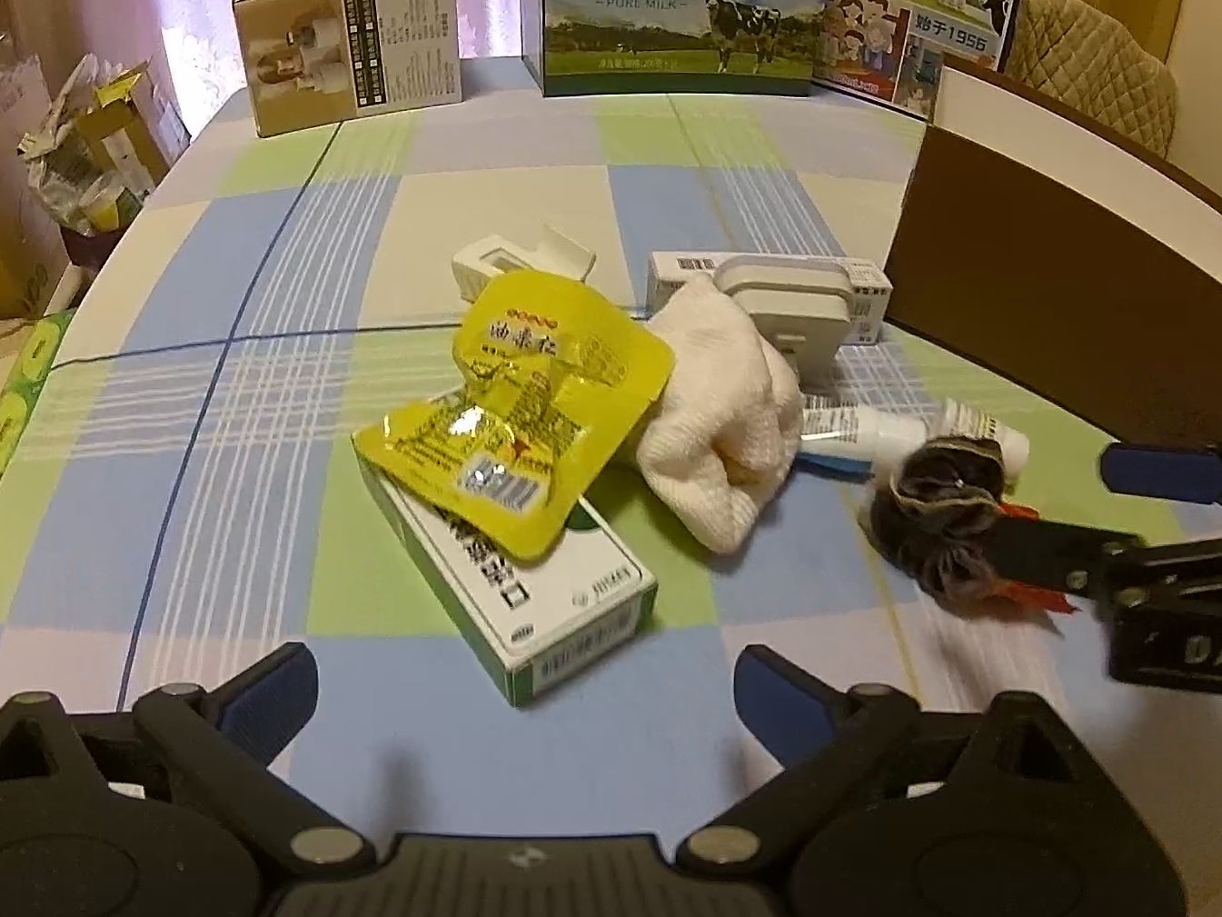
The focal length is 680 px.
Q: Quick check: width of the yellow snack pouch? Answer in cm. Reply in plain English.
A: Maybe 7.1 centimeters.
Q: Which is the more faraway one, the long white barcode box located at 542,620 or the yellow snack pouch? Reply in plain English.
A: The yellow snack pouch is more distant.
